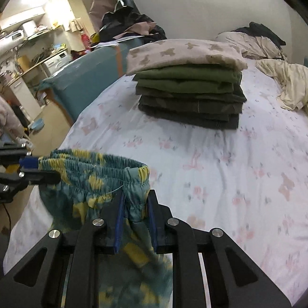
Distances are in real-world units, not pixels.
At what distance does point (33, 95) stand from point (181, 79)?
2.771 meters

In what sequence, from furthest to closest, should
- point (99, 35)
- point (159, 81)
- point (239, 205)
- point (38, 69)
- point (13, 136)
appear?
point (38, 69) → point (13, 136) → point (99, 35) → point (159, 81) → point (239, 205)

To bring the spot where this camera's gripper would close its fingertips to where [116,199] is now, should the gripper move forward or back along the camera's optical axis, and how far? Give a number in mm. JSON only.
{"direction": "back", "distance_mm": 26}

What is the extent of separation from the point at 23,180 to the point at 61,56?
2.928 m

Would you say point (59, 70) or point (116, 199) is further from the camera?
point (59, 70)

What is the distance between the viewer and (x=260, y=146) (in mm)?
298

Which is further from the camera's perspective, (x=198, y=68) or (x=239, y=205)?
(x=198, y=68)

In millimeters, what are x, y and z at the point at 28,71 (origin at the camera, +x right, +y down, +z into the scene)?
(-1961, -1392, 1402)

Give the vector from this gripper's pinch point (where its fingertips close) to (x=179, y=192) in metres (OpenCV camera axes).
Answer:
(0.066, 0.036, 0.155)

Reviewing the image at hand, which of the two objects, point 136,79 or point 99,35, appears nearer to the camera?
point 136,79

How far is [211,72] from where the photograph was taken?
10.44 inches

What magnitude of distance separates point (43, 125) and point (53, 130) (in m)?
0.378

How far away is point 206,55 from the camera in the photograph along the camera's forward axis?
0.826 ft

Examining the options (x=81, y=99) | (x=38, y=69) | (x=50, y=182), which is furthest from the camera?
(x=38, y=69)

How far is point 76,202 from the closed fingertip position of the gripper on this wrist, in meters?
0.072

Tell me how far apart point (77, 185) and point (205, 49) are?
0.370m

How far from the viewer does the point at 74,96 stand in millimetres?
434

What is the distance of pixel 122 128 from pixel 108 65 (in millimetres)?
396

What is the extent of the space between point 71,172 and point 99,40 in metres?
1.012

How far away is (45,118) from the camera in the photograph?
1699 mm

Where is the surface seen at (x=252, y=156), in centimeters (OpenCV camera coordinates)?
(23.5, 0.4, 28.9)

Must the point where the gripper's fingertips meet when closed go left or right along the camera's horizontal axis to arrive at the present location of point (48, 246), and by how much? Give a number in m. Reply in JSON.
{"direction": "left", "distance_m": 0.036}

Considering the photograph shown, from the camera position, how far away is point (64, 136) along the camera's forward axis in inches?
50.19

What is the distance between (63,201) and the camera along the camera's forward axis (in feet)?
0.483

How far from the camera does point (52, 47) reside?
5.661 ft

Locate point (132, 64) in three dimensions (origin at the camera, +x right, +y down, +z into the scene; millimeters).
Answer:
(-54, -259, 362)

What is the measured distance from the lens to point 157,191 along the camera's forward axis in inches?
11.44
